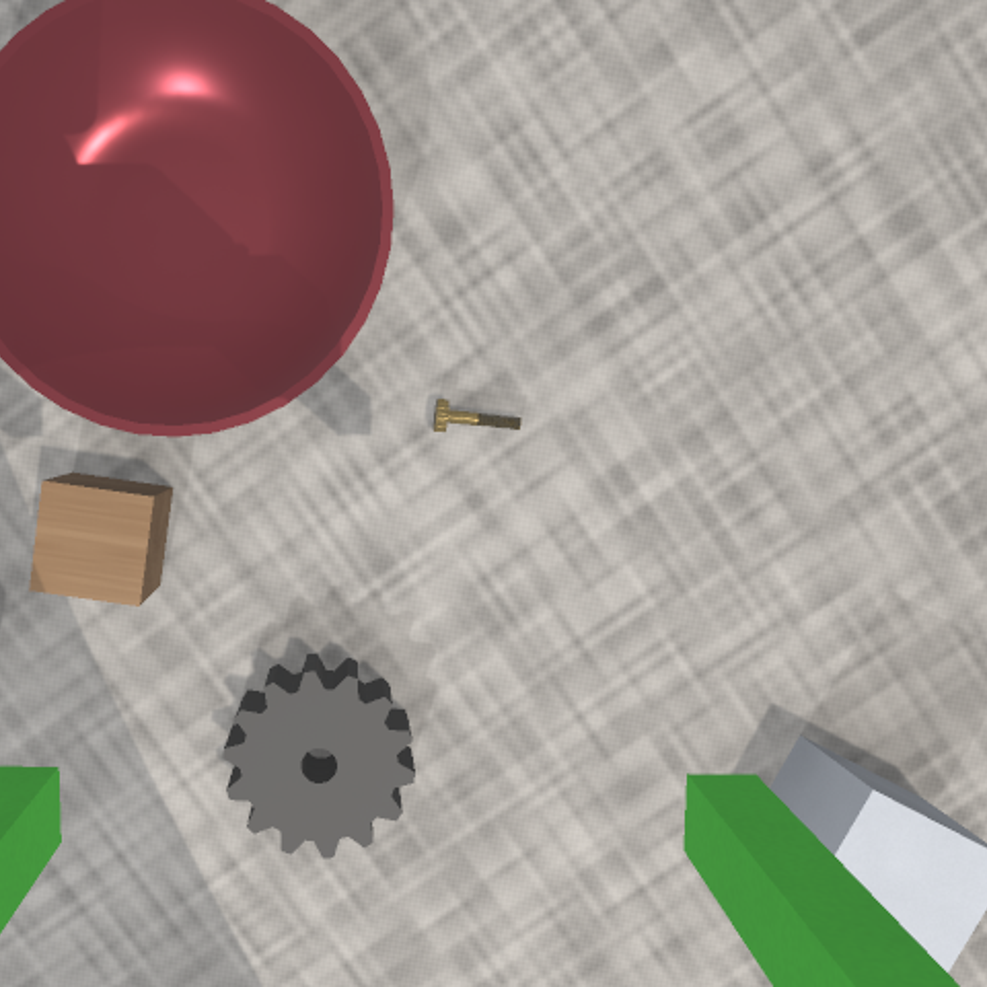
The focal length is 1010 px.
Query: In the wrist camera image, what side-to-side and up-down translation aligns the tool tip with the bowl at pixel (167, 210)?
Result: 2.3 in left / 4.1 in up.
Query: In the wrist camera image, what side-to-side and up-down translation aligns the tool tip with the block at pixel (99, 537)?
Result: 2.9 in left / 0.5 in up.
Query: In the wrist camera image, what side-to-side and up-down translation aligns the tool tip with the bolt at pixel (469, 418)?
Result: 1.1 in right / 1.7 in up.
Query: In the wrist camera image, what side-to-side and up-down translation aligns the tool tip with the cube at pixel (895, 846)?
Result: 5.5 in right / 2.7 in down.
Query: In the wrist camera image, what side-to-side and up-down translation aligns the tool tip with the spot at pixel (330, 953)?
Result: 0.5 in left / 4.9 in down.
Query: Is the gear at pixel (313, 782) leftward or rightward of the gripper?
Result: Left.
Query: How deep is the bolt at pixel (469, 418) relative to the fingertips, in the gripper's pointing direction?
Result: 6.6 in.
